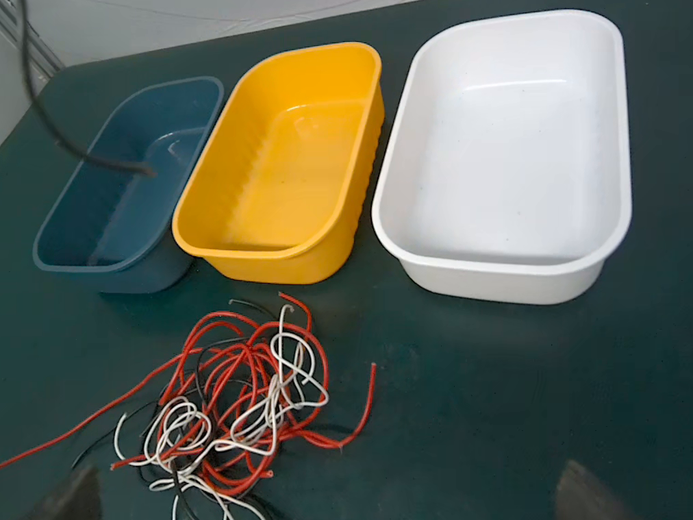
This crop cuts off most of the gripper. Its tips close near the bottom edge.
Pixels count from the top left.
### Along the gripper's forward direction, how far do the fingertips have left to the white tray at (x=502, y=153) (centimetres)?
32.9 centimetres

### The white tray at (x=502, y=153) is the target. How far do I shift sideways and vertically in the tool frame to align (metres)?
0.158 metres right; 0.041 metres down

